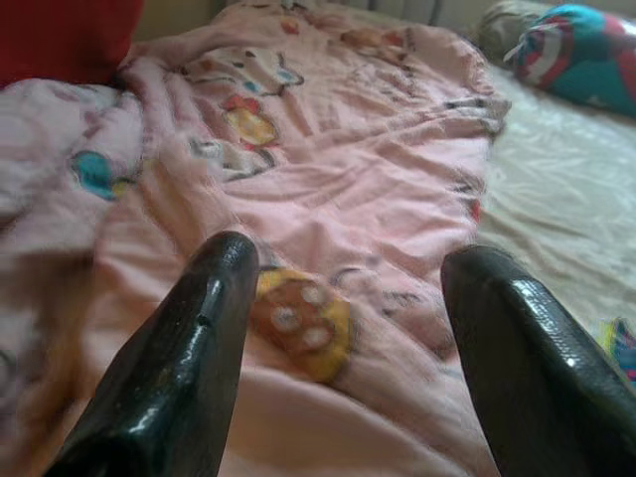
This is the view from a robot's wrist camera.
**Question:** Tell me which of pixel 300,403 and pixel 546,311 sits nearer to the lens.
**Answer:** The closer one is pixel 546,311.

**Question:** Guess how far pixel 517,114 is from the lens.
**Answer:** 855mm or so.

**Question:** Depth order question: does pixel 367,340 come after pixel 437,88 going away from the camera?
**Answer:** no

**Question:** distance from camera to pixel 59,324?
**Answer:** I'd estimate 222mm.

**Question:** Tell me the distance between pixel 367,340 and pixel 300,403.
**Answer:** Roughly 47mm in a straight line.

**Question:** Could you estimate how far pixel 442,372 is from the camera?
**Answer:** Roughly 220mm from the viewpoint.

